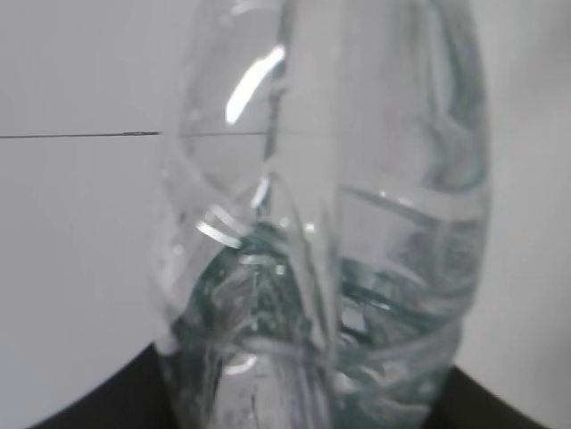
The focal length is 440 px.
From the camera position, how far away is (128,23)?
1.203 ft

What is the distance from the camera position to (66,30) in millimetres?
366

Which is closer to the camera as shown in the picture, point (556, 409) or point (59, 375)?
point (556, 409)

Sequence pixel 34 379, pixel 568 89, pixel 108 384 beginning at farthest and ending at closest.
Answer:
1. pixel 34 379
2. pixel 568 89
3. pixel 108 384

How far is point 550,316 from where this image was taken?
0.788 ft

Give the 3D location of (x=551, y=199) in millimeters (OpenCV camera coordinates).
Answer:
(141, 0, 235)

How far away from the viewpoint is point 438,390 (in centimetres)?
7.8

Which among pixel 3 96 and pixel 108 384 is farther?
pixel 3 96

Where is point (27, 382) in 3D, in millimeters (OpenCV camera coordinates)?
(-192, 136, 328)

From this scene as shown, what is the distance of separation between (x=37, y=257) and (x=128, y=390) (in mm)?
326

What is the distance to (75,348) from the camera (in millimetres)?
341

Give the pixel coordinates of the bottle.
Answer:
(330,250)

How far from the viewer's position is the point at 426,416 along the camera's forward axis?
0.075m

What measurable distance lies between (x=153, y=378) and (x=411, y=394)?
47 millimetres

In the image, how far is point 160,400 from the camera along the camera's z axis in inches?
2.81

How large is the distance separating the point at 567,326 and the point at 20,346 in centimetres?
36.4

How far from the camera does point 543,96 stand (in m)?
0.238
